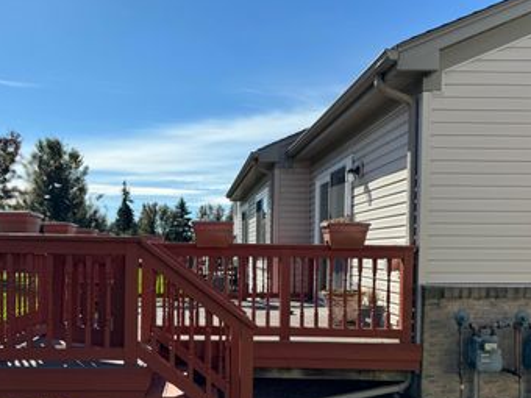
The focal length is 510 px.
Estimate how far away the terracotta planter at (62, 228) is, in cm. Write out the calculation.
Endpoints: (42, 227), (77, 227)
True size ≈ 31.1 cm
Apparent size = 77 − 42 = 35 px
Distance = focal length × true size / apparent size = 510 × 31.1 / 35 = 453.2 cm
